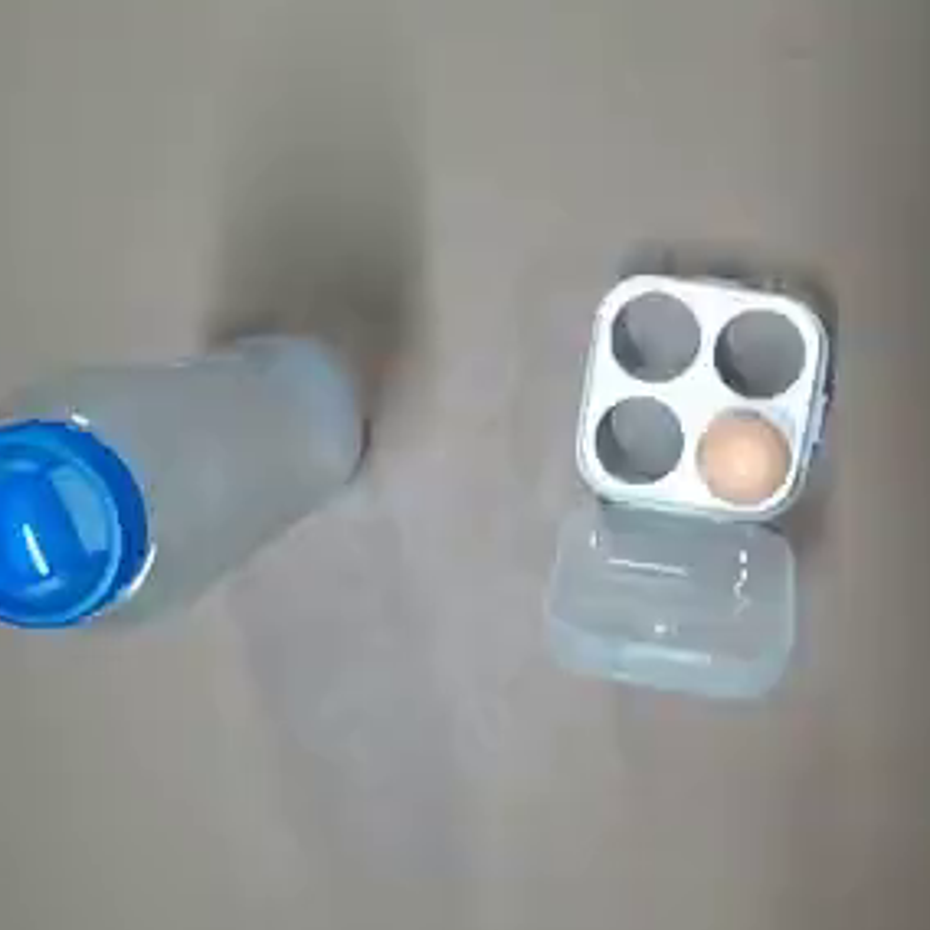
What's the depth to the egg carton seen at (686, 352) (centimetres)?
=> about 58.0 centimetres
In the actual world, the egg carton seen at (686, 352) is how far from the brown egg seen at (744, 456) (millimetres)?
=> about 59 millimetres
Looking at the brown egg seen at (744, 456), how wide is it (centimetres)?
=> about 4.1 centimetres
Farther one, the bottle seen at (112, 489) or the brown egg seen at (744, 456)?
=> the brown egg
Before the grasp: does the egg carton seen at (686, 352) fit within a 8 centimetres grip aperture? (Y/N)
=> N
